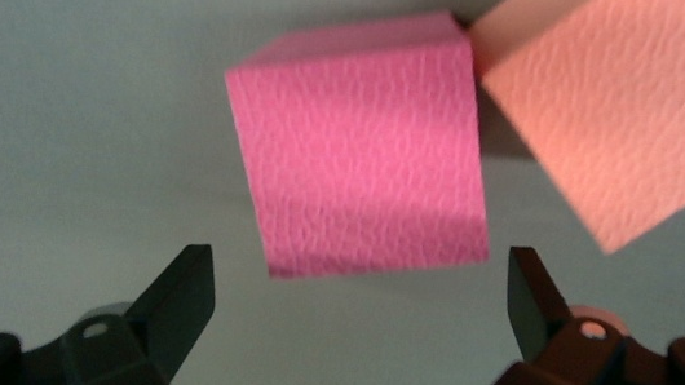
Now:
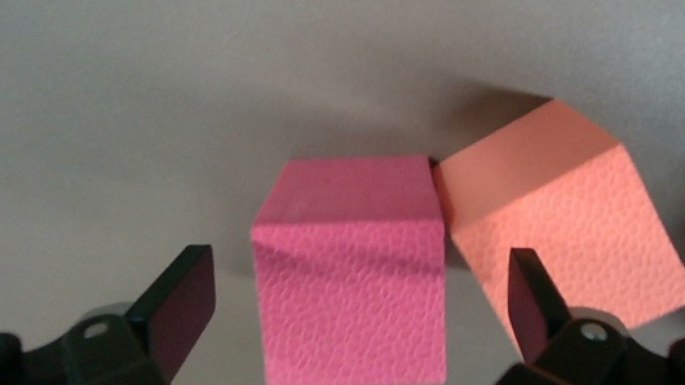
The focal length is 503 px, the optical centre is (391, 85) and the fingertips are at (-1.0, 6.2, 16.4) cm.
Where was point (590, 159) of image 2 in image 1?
out of view
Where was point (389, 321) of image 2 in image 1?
[411, 184]
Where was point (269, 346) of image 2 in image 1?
[265, 227]
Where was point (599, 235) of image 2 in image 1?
[677, 55]
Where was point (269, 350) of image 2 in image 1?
[266, 232]
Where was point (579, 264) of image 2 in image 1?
[654, 98]
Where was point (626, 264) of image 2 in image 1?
out of view
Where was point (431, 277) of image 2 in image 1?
[459, 120]
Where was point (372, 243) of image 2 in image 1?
[381, 82]
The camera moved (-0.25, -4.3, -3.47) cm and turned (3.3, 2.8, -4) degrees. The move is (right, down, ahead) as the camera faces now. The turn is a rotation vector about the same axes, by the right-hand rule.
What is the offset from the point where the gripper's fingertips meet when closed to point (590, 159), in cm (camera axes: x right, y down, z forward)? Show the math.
In image 1: out of view, so can't triangulate
Estimated depth ≈ 15.0 cm
Right of the camera = (x - centre x) * depth / focal length = (590 - 391) * 15.0 / 503 = 5.9 cm
Down from the camera = (y - centre y) * depth / focal length = (159 - 85) * 15.0 / 503 = 2.2 cm
From the fingertips = (right, down, depth) - fingertips = (5.9, 2.2, 15.0) - (-1.0, 6.2, 16.4) = (6.9, -4.0, -1.4) cm
Would the fingertips close on that exact spot? no
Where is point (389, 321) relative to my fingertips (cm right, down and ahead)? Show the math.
In image 1: (411, 184)
Lens distortion: small
With the camera's turn undone = (411, 184) rotated by (-3.3, -2.8, 4) degrees = (378, 215)
Shift in y = 215 - 321 = -106 px
Pixels from centre = 215 - 85 = 130 px
Depth = (focal length * move down - pixels from centre * move ahead) / shift = (503 * (-4.3) - 130 * (-3.47)) / (-106) = (-2162.9 - (-451.1)) / (-106) = -1711.8 / (-106) = 16.1 cm
Right of the camera = (x - centre x) * depth / focal length = (389 - 391) * 16.1 / 503 = -0.1 cm
Down from the camera = (y - centre y) * depth / focal length = (321 - 85) * 16.1 / 503 = 7.6 cm
From the fingertips = (right, down, depth) - fingertips = (-0.1, 7.6, 16.1) - (-1.0, 6.2, 16.4) = (0.9, 1.4, -0.3) cm
Would the fingertips close on that exact spot? maybe
